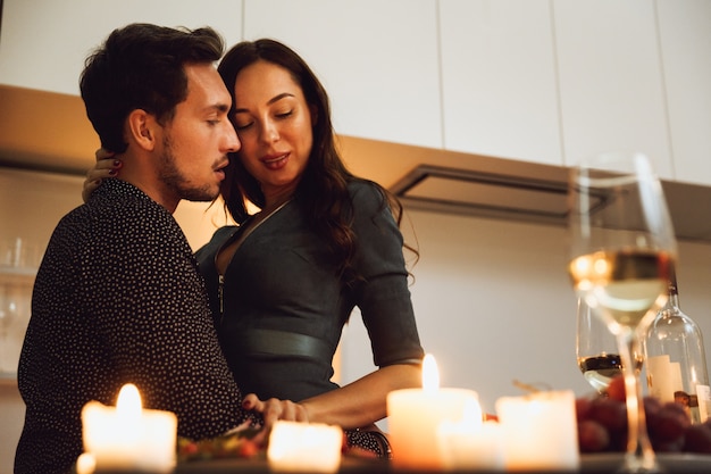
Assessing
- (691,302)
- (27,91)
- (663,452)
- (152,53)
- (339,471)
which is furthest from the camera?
(691,302)

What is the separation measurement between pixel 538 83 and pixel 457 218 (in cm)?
52

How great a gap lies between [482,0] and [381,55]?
39cm

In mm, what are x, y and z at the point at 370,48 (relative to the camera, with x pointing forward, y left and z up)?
(2348, -41, 506)

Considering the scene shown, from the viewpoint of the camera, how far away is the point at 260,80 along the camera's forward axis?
1.56 m

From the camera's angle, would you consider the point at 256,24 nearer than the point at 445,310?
Yes

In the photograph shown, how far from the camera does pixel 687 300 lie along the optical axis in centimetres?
310

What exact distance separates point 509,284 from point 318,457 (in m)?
2.38

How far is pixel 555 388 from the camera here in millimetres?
2844

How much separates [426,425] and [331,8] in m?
1.85

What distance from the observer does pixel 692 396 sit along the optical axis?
1375mm

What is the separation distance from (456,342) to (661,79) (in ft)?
3.39

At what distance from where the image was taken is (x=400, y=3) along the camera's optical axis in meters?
2.41

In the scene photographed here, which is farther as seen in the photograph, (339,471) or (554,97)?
(554,97)

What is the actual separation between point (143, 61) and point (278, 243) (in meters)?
0.35

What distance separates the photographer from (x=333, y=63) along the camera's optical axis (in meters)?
2.29

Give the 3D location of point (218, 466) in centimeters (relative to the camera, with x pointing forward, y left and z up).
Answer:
(53, 8, -14)

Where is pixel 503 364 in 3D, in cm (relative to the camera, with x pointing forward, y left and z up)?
(279, -47, -41)

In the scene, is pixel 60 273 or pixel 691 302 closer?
pixel 60 273

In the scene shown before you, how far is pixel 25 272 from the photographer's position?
2299 mm

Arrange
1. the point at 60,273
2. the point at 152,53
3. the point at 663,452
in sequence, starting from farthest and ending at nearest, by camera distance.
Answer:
the point at 152,53, the point at 60,273, the point at 663,452

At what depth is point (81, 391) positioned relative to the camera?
1.02 meters

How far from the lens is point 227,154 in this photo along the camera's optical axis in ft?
5.23
